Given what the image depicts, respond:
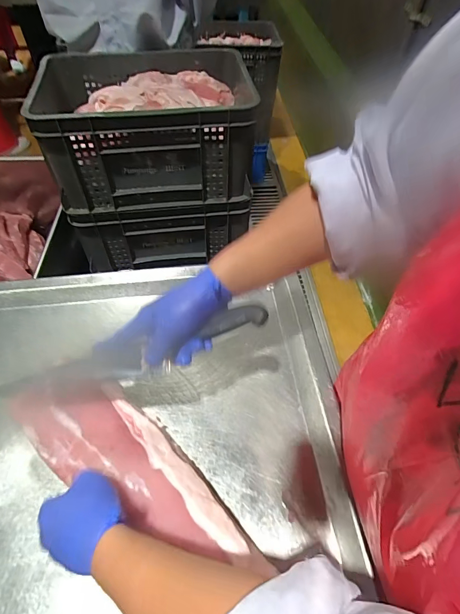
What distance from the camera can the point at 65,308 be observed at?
0.635 meters

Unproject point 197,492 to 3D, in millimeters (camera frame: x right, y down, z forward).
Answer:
(-39, 220, 423)

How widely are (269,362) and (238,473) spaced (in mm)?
176

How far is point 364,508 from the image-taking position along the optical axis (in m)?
0.354

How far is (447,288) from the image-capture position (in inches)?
9.56

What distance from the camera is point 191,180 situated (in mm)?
916

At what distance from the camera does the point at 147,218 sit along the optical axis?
97.4cm

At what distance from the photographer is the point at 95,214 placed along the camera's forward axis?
930 millimetres

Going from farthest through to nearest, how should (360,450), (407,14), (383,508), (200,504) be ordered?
(407,14), (200,504), (360,450), (383,508)

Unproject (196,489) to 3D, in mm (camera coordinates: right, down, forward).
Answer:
(-40, 218, 426)

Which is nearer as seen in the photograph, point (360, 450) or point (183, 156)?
point (360, 450)

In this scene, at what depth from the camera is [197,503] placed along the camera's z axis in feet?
1.349

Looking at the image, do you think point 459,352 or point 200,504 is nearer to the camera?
point 459,352

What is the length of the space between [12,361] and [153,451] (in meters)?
0.301

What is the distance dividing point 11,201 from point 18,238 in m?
0.218

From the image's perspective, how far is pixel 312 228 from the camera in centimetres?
40.2

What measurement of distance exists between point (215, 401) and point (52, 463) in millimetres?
231

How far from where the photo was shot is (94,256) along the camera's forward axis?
3.574 feet

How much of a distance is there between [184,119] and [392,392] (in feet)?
2.360

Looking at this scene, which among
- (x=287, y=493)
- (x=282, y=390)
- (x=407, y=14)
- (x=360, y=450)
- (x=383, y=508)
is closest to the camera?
(x=383, y=508)

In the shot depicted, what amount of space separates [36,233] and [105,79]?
0.621 metres

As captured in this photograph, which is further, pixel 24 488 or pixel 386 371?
pixel 24 488

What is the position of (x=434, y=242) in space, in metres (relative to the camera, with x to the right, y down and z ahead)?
(0.154, -0.048, 0.269)
